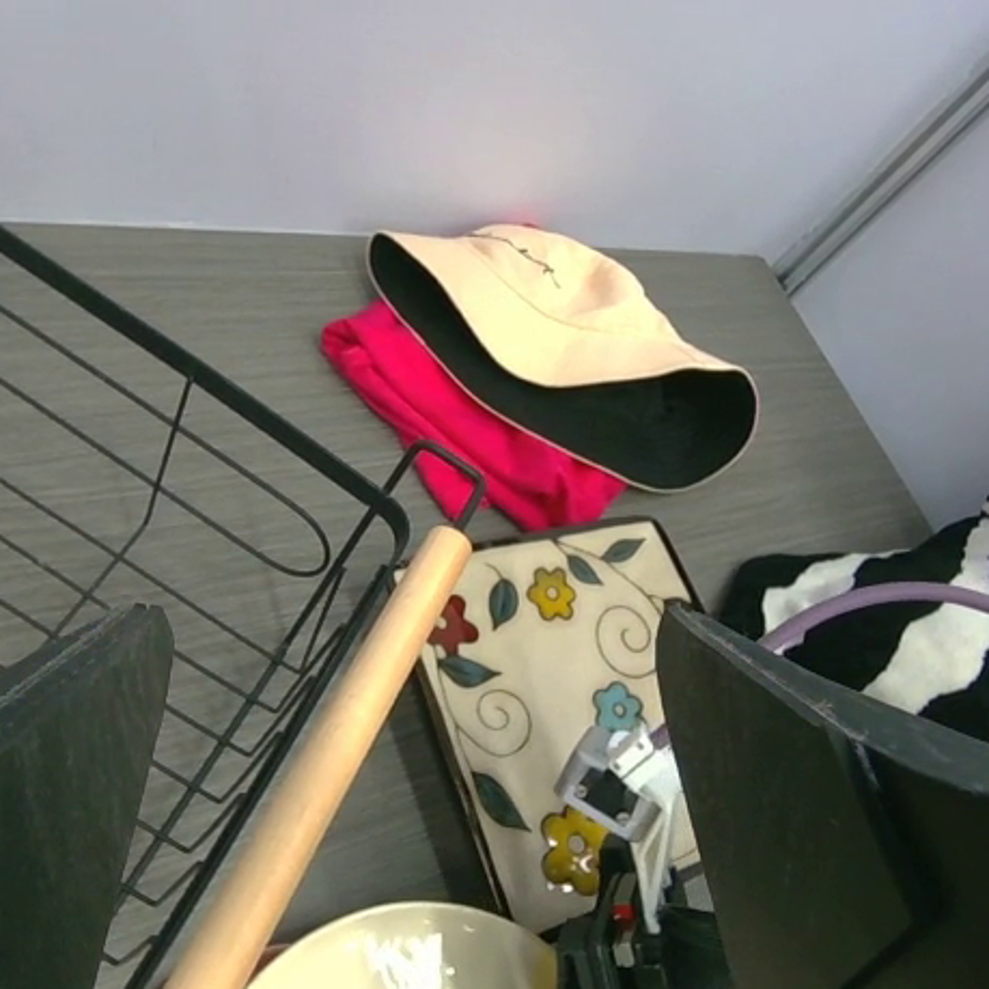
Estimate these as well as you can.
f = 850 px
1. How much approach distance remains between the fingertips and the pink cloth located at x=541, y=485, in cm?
about 30.4 centimetres
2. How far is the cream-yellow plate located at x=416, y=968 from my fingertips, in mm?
about 317 millimetres
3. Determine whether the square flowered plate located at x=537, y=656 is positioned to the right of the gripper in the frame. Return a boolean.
true
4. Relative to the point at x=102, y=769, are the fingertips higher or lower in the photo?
higher
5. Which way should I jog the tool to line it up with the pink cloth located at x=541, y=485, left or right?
right
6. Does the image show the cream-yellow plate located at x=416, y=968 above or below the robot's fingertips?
below
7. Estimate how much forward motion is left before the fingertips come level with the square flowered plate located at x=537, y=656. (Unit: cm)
about 17.4 centimetres
